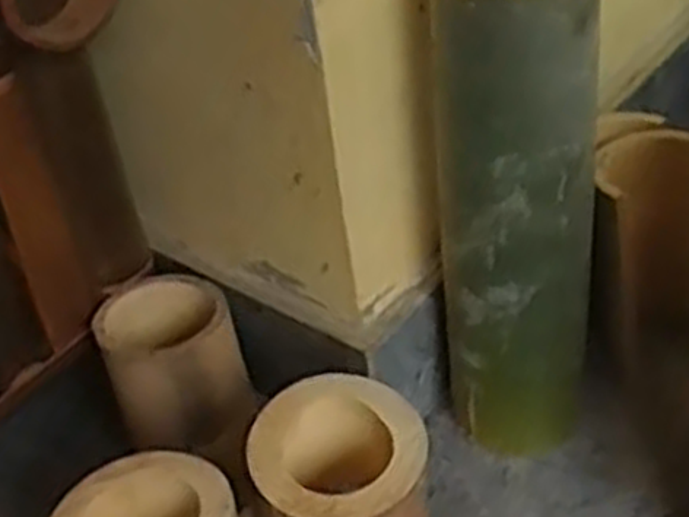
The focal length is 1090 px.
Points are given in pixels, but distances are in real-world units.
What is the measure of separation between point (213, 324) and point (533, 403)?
0.21 m

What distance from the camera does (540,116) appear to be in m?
0.58

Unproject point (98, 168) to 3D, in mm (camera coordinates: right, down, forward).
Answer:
(-154, -56, 680)

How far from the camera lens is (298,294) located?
72.2cm

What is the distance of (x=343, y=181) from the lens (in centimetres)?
63.0

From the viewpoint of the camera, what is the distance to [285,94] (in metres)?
0.61

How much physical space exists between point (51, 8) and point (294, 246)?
0.664ft

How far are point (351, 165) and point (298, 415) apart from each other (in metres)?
0.15

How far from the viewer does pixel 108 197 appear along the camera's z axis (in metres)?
0.69

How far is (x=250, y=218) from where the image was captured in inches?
27.95

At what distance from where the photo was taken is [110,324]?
694 mm

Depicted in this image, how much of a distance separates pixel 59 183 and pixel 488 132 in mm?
261

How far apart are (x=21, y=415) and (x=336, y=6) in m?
0.37

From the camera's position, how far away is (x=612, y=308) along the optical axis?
732mm

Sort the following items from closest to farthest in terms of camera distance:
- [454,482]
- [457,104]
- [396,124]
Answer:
1. [457,104]
2. [396,124]
3. [454,482]

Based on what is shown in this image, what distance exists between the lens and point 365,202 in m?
0.65

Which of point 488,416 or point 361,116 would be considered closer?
point 361,116

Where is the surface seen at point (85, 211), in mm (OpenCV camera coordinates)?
(-162, -30, 681)

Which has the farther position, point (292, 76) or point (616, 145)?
point (616, 145)

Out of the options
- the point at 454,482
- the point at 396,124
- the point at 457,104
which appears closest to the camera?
the point at 457,104

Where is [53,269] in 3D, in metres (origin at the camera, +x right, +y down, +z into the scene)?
(-0.179, 0.007, 0.670)

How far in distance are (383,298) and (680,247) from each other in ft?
0.69
